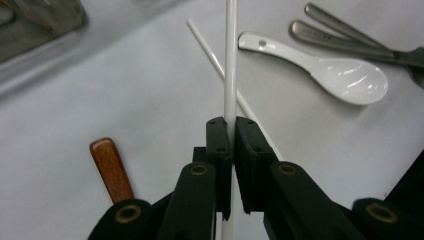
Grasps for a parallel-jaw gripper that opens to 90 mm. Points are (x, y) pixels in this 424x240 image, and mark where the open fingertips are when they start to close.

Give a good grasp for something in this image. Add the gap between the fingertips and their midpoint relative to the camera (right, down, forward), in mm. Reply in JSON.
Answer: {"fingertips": [[325, 125], [333, 38]], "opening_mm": 87, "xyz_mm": [109, -37, 199]}

